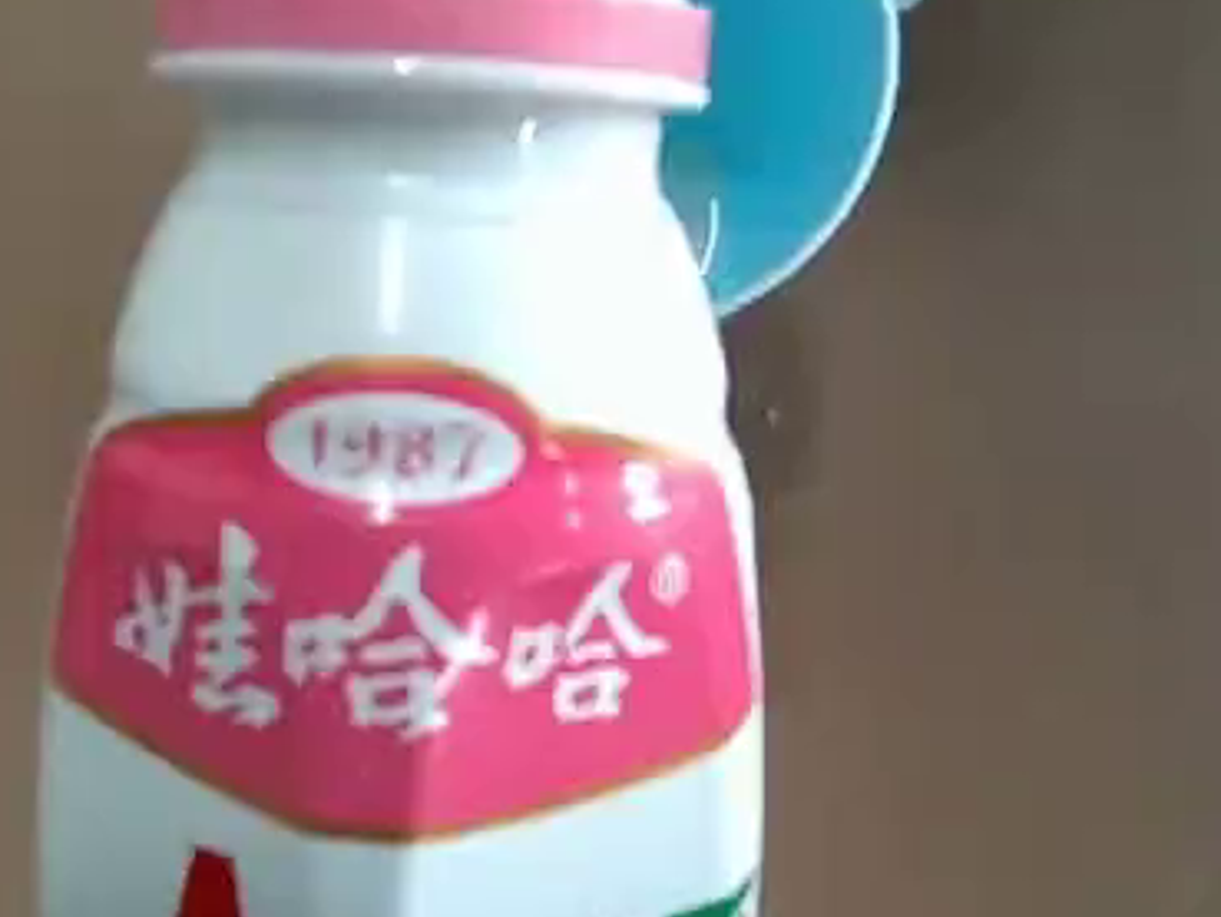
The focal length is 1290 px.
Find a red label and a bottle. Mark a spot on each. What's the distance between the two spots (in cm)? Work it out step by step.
Red label: pixel (402, 610), depth ≈ 7.3 cm
Bottle: pixel (402, 819), depth ≈ 7.4 cm
Gap in the image plane ≈ 1.2 cm
Depth gap = 7.4 − 7.3 = 0.1 cm
Straight-line distance = √(gap in the image plane² + depth gap²) = √(1.2² + 0.1²) = 1.2 cm
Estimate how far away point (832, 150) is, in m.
0.168
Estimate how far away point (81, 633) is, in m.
0.082
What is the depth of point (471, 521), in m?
0.075
